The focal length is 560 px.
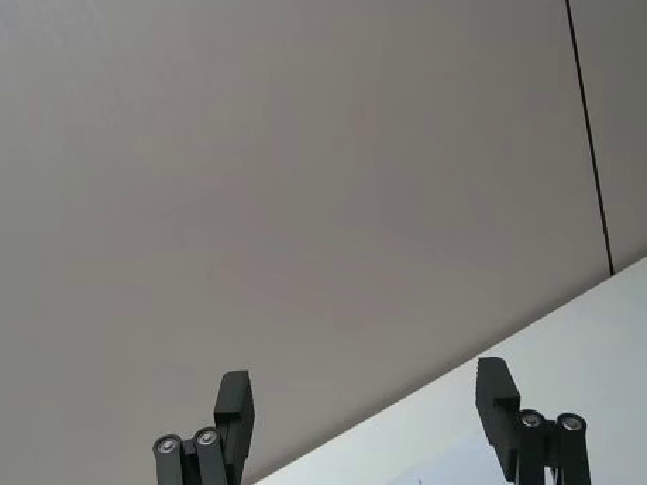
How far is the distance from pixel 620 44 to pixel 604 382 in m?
0.295

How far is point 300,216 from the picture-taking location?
1.292 feet

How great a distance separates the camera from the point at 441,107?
42.1 centimetres

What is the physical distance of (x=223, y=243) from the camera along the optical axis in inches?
14.77

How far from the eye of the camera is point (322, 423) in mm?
436

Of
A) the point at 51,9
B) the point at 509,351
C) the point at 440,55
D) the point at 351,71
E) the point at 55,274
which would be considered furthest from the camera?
the point at 509,351

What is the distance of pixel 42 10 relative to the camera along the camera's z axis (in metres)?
0.304

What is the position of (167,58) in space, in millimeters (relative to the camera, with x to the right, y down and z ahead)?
(-96, -113, 335)

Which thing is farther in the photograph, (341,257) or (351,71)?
(341,257)

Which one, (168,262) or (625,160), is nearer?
(168,262)

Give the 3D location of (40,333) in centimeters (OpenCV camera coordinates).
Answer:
(-17.1, 5.4, 34.2)

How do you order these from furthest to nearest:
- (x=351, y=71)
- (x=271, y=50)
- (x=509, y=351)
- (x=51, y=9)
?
(x=509, y=351), (x=351, y=71), (x=271, y=50), (x=51, y=9)

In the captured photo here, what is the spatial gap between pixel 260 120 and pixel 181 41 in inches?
2.76

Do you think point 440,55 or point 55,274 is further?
point 440,55

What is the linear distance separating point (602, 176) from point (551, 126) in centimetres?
8.1

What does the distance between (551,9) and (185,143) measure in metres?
0.320

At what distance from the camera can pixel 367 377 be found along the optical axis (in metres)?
0.444

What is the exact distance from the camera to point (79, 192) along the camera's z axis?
13.12 inches

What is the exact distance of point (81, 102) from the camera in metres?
0.322

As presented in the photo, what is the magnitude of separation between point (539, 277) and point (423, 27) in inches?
9.63

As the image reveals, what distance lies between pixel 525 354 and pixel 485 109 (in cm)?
20.3

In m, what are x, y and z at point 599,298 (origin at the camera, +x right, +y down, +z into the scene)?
(0.250, 0.050, 0.500)

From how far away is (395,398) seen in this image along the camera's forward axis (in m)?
0.460
